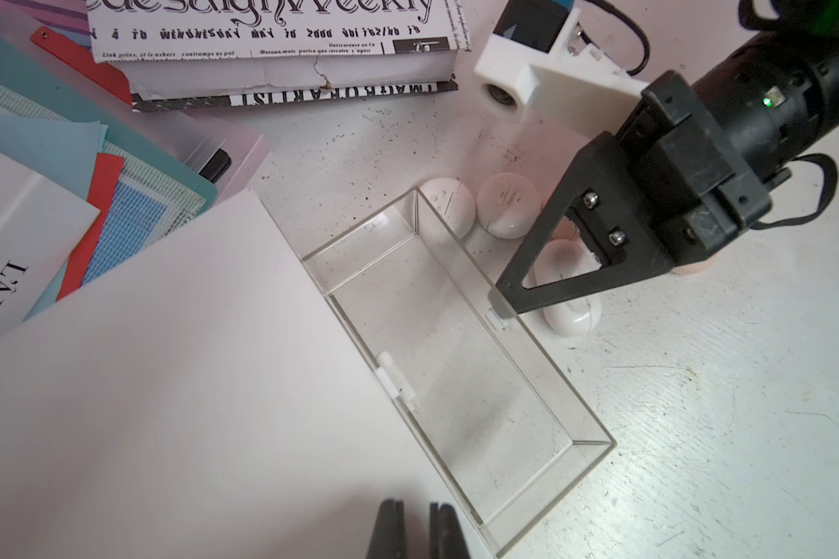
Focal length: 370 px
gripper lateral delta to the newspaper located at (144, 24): Left: 7 inches.
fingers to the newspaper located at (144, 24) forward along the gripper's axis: 9 inches.
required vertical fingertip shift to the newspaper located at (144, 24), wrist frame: Up: 5 inches.
